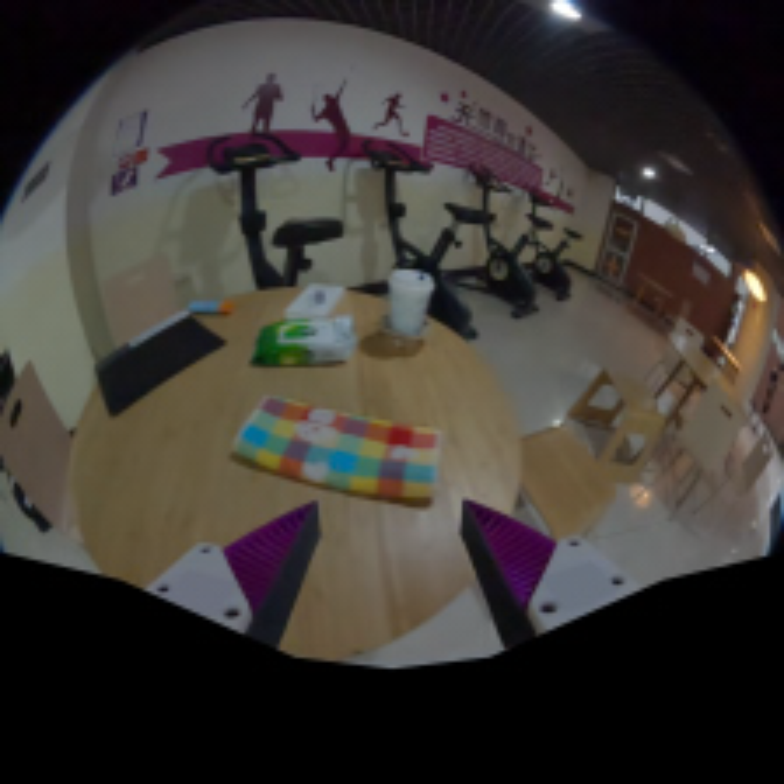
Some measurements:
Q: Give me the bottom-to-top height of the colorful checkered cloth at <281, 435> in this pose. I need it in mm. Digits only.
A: 27
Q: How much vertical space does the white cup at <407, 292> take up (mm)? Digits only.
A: 155
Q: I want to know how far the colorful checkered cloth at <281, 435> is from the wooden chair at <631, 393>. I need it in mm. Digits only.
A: 1715
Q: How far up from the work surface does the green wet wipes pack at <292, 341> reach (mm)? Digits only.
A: 44
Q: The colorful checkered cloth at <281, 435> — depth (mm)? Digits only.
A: 418
